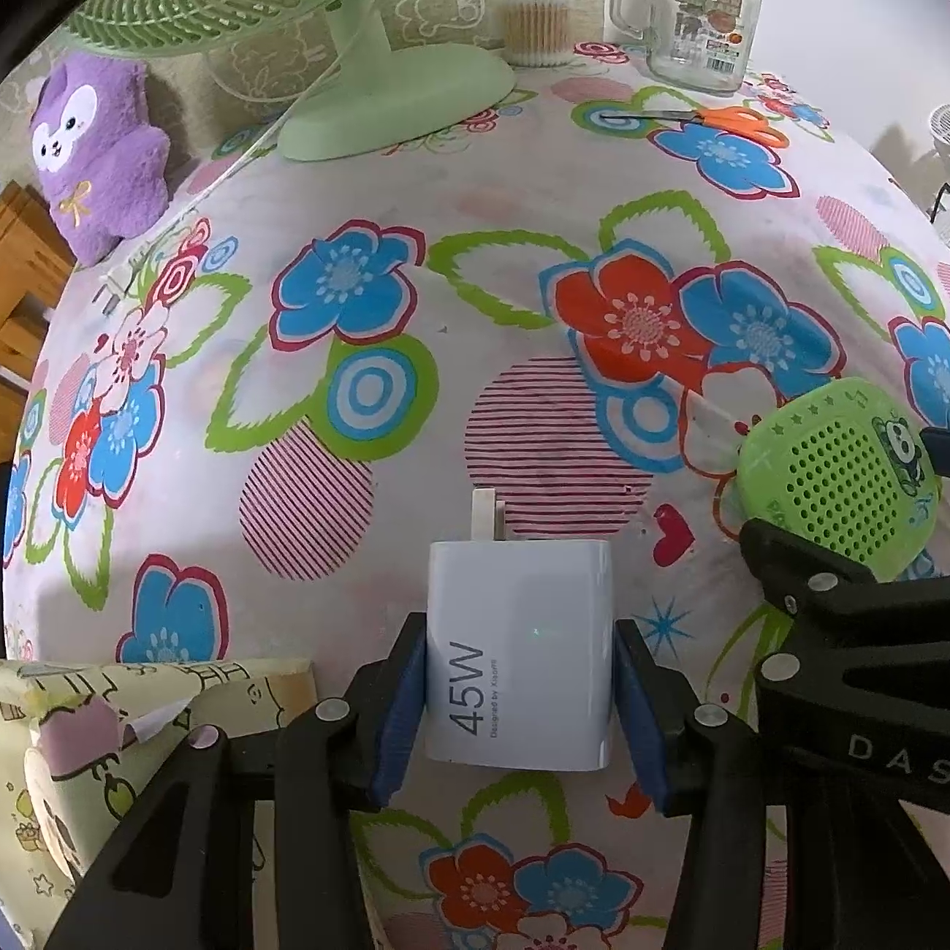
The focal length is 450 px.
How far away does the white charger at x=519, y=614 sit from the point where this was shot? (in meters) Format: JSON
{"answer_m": 0.103}

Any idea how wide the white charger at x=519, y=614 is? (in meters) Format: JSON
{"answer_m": 0.044}

